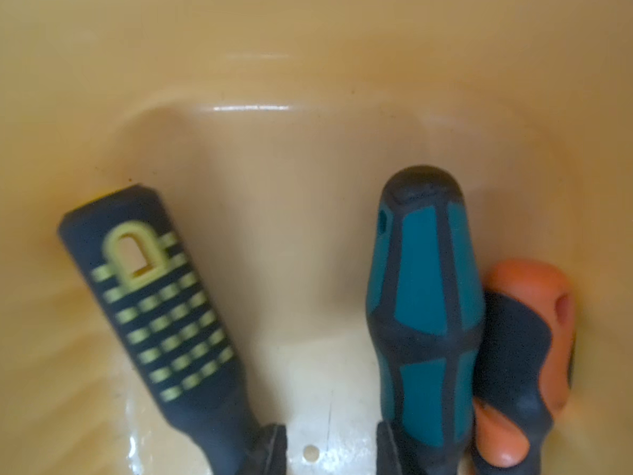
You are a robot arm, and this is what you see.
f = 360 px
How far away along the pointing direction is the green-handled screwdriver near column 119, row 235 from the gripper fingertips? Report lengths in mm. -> 20
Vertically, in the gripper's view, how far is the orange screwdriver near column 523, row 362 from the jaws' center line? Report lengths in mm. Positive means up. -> 24
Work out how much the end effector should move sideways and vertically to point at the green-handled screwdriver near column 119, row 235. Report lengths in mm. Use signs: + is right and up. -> [-56, 47]
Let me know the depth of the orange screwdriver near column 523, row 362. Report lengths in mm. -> 87
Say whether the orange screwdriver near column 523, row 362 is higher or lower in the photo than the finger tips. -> higher
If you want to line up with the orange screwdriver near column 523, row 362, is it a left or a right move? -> right
